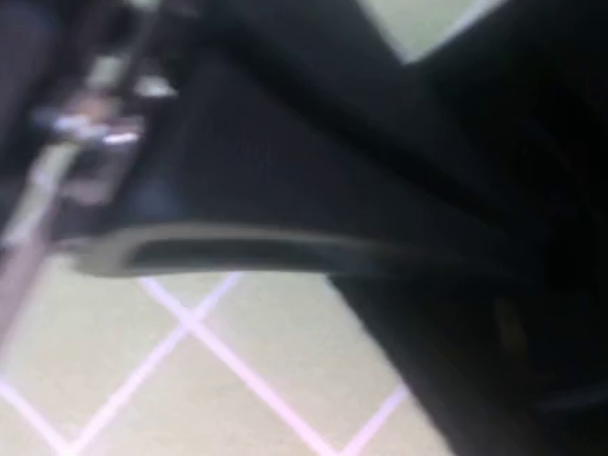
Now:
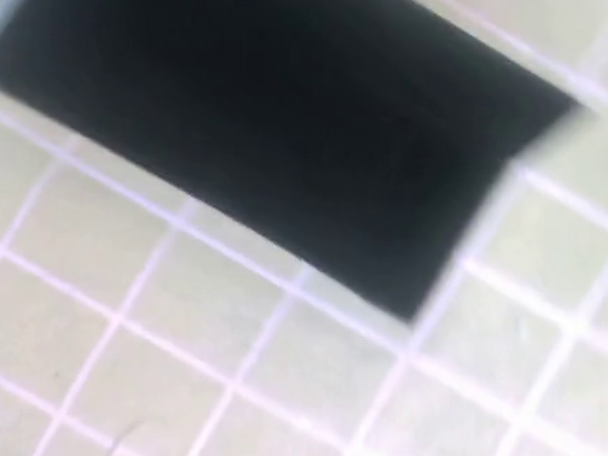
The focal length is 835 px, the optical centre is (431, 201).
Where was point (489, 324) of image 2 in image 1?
out of view
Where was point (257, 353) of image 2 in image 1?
out of view
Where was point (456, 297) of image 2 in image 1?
out of view
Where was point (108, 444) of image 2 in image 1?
out of view
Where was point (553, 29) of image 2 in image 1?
out of view
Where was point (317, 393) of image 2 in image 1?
out of view
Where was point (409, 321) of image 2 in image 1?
out of view
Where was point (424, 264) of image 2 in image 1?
out of view
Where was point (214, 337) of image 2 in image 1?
out of view
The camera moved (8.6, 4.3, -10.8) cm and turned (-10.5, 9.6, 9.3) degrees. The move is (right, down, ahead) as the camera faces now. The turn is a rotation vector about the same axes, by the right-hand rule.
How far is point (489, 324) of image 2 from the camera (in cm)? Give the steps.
Same point in image 1: out of view, so can't triangulate
Estimated depth ≈ 30.0 cm
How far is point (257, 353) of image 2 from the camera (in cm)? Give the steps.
Same point in image 1: out of view, so can't triangulate
Estimated depth ≈ 30.0 cm
